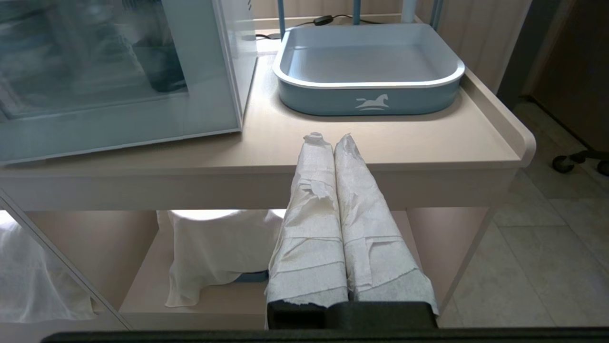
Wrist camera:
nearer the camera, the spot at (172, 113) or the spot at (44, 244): the spot at (172, 113)
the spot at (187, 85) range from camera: 44.1 centimetres
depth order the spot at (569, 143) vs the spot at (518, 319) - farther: the spot at (569, 143)
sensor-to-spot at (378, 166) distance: 44.6 centimetres
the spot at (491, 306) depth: 117.2 centimetres
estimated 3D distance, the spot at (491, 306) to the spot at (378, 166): 107.9 centimetres
